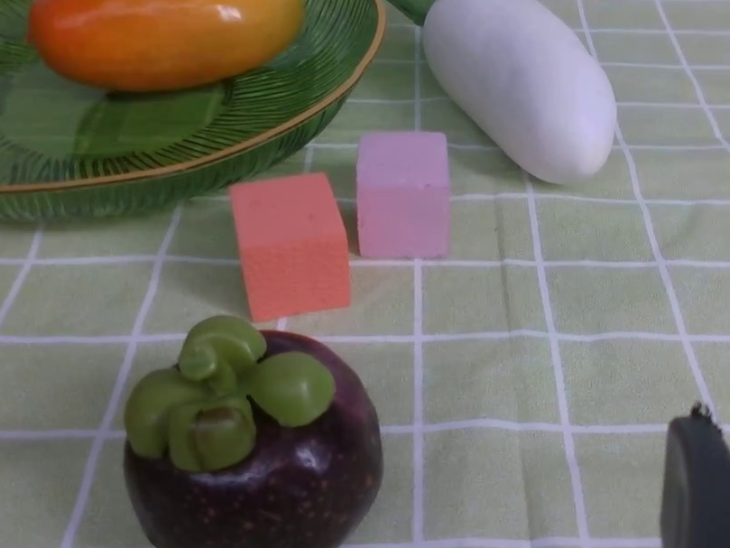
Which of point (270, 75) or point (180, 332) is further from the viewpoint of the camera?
point (270, 75)

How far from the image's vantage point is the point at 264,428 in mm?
197

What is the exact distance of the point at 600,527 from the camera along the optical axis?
0.753 feet

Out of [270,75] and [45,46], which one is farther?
[270,75]

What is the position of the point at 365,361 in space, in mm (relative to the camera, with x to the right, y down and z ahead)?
(0, 30, 279)

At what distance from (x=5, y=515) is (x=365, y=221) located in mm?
146

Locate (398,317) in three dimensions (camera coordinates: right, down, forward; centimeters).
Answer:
(1.2, 1.6, 29.3)

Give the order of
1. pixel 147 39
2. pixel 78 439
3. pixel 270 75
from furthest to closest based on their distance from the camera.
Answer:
pixel 270 75
pixel 147 39
pixel 78 439

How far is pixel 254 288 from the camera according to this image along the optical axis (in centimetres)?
28.5

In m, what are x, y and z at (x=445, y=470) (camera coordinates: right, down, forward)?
(0.024, 0.060, 0.247)

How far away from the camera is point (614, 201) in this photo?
0.34 metres

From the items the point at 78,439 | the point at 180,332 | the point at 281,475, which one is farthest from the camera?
the point at 180,332

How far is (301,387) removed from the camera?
198 millimetres

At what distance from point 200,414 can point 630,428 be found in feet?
0.45

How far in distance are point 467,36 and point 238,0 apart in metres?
0.10

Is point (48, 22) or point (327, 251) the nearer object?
point (327, 251)

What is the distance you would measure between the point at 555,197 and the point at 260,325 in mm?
134

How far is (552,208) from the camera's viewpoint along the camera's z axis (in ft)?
1.09

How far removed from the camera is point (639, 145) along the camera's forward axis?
14.31 inches

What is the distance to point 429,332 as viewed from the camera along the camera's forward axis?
0.29 metres

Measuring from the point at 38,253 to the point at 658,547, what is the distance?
0.798 feet

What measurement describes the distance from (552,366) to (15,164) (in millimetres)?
239

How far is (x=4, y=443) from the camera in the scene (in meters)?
0.26
